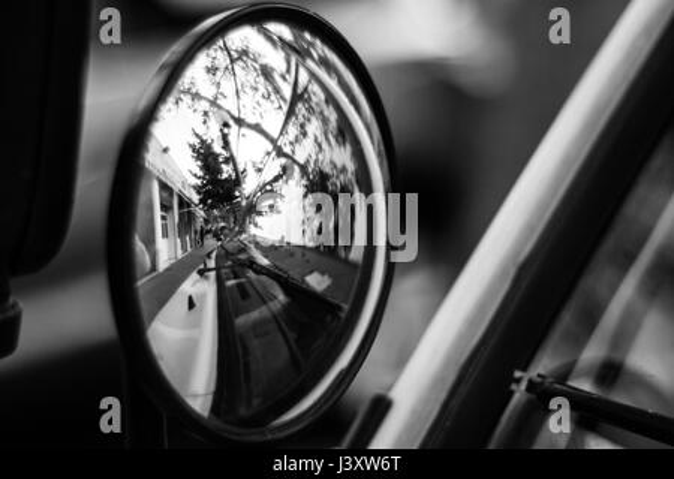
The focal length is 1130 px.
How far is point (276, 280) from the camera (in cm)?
35.0
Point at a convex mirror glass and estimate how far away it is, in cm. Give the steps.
Position in the image: (258, 220)
Endpoints: (246, 433), (270, 11)
Size in the image = √((270 − 246)² + (433 − 11)²) = 423 px
Actual size ≈ 13.0 cm
Depth = focal length × actual size / size in the image = 1130 × 13.0 / 423 = 34.7 cm
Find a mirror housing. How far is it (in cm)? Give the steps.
Position in the image: (252, 262)
Endpoints: (237, 439), (261, 5)
Size in the image = √((261 − 237)² + (439 − 5)²) = 435 px
Actual size ≈ 12.8 cm
Depth = focal length × actual size / size in the image = 1130 × 12.8 / 435 = 33.3 cm
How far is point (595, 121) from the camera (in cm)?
31.1
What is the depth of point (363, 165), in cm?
38.0
